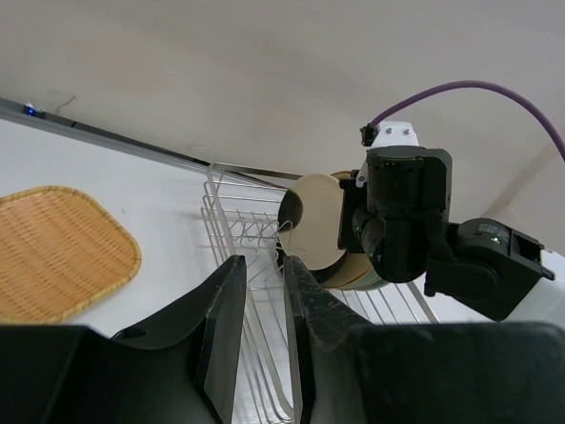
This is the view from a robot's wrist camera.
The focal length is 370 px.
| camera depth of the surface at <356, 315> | 8.5 centimetres |
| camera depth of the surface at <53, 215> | 51.3 centimetres |
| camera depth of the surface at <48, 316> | 41.0 centimetres |
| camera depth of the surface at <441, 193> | 31.1 centimetres |
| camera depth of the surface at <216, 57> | 64.6 centimetres |
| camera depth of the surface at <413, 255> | 33.3 centimetres |
